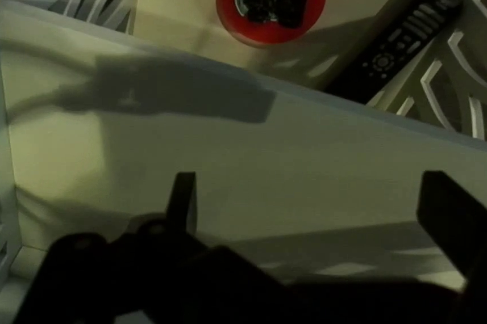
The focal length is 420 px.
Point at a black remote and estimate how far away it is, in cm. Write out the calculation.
Pixel: (388, 47)
Opposite edges: (379, 33), (409, 62)
Apparent span = sqrt((409 - 379)^2 + (62 - 33)^2) = 42 px
True span: about 5.3 cm
Distance = focal length * true span / apparent span = 420 * 5.3 / 42 = 53.0 cm
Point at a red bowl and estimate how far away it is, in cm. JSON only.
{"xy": [272, 30], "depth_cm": 49.2}
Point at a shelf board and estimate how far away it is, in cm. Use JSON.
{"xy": [263, 152], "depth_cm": 25.2}
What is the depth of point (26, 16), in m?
0.21
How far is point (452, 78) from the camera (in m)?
0.46
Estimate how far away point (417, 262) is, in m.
0.30
